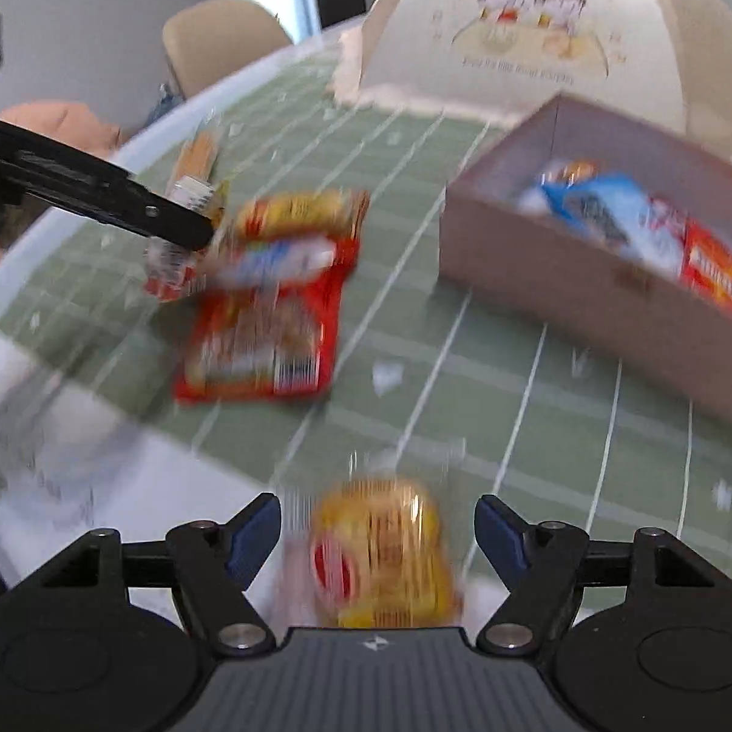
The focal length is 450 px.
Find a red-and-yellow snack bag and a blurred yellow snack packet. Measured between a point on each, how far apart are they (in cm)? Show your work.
Red-and-yellow snack bag: at (268, 314), depth ≈ 24.4 cm
Blurred yellow snack packet: at (383, 557), depth ≈ 15.1 cm
Gap in the image plane ≈ 11.9 cm
Depth gap = 24.4 − 15.1 = 9.3 cm
Total distance = √(gap in the image plane² + depth gap²) = √(11.9² + 9.3²) = 15.1 cm
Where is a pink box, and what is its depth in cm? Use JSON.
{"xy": [614, 302], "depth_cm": 19.9}
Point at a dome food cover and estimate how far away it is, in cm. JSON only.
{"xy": [553, 47], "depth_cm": 32.6}
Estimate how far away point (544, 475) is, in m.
0.195
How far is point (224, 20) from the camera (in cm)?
79.1
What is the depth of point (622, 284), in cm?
18.8
